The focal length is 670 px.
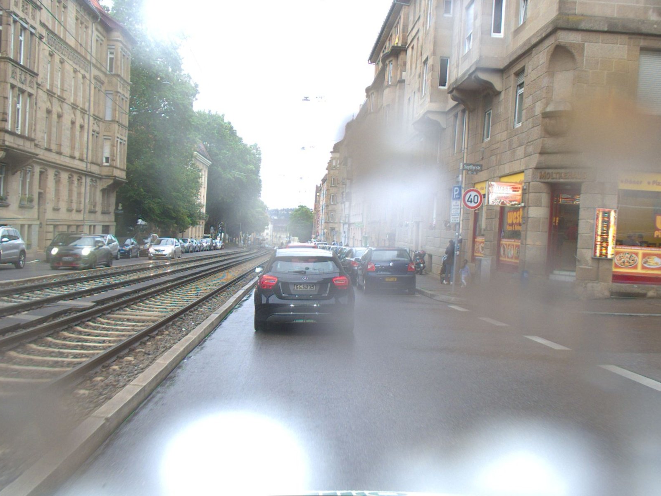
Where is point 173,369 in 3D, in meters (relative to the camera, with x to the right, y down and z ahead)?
(-1.84, 1.36, 7.81)

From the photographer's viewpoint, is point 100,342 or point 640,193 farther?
point 640,193

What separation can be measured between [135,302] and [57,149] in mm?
32726

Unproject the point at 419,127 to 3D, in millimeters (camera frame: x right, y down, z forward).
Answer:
(4677, -6054, 35219)

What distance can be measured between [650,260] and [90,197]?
43.2 m

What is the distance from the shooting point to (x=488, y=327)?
12.7 m

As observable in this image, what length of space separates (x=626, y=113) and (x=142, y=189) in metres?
47.2

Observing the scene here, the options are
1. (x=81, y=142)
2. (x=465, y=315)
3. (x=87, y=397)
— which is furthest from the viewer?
(x=81, y=142)

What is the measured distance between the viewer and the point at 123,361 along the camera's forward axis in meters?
8.40

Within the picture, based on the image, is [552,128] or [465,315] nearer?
[465,315]

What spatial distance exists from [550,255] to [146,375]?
1514 centimetres

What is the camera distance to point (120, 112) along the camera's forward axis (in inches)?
2166

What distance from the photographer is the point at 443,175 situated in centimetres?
3214

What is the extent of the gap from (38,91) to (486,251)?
1167 inches

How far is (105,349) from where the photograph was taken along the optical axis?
961cm

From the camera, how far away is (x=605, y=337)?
11.5 metres

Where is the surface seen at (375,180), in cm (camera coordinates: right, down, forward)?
(416, -599, 6155)

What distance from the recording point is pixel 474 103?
87.4ft

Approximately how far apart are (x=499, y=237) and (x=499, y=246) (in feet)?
1.02

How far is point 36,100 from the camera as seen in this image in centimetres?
3725

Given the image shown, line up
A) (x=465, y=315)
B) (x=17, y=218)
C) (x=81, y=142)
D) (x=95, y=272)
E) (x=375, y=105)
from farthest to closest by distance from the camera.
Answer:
(x=375, y=105)
(x=81, y=142)
(x=17, y=218)
(x=95, y=272)
(x=465, y=315)

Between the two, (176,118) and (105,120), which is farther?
(176,118)

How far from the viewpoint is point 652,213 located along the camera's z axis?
77.6 ft
